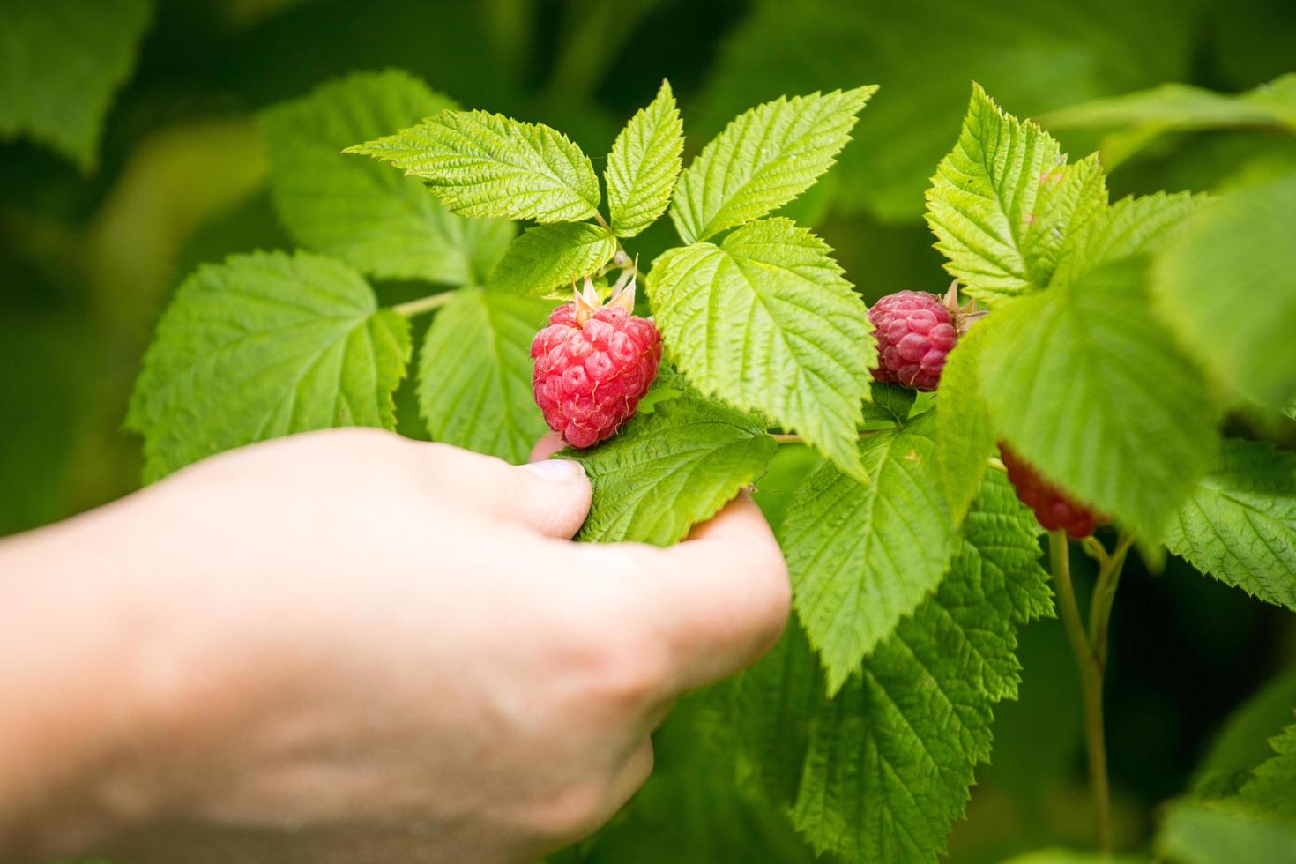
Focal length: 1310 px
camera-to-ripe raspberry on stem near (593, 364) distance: 21 cm
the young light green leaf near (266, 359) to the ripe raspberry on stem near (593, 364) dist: 10 cm
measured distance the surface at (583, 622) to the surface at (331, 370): 12 cm
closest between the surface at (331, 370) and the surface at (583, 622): the surface at (583, 622)
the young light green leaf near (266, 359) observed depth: 28 cm
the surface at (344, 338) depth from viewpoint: 28 cm
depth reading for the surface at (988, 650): 23 cm
